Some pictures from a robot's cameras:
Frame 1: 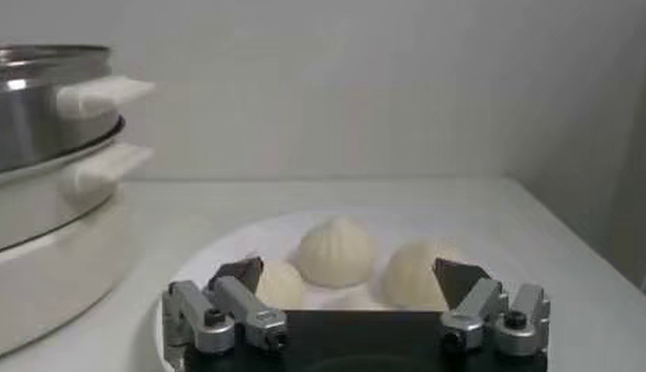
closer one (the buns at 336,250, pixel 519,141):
the buns at 336,250
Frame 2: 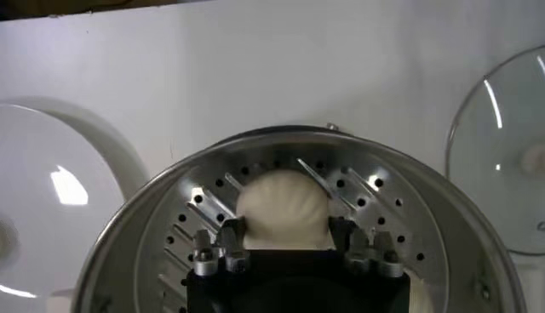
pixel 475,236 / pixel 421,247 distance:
2.8 inches
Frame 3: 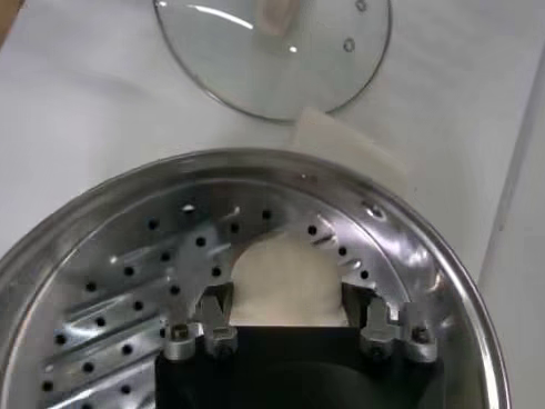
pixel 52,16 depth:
14.6 inches
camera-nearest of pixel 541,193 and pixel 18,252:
pixel 18,252
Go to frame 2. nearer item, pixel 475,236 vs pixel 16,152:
pixel 475,236
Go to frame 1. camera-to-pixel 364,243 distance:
17.4 inches
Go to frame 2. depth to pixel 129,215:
6.7 inches
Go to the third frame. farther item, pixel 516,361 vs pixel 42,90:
pixel 516,361
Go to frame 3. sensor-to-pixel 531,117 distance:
19.1 inches
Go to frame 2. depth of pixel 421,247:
9.6 inches
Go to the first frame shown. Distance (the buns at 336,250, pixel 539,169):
17.4 inches
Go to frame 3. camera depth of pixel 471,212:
18.1 inches
